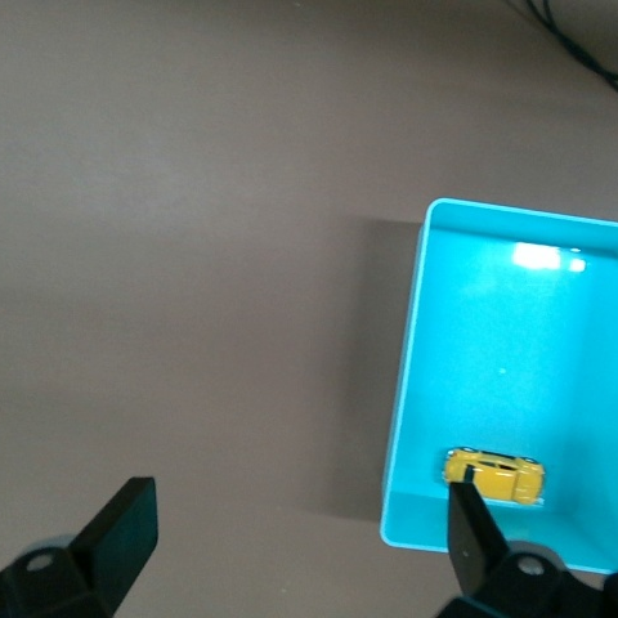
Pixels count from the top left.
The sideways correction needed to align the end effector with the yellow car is 0.188 m right.
